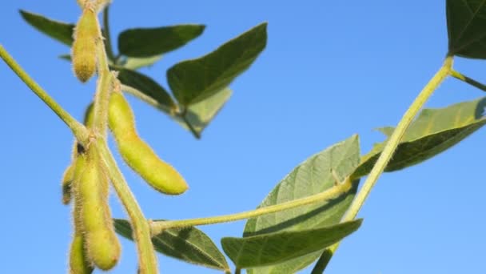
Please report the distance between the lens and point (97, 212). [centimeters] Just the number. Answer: 42.7
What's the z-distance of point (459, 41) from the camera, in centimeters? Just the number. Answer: 52.0
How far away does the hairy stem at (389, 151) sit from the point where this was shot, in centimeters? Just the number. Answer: 45.2
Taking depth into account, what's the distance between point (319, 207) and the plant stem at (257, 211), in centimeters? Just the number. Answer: 4.3
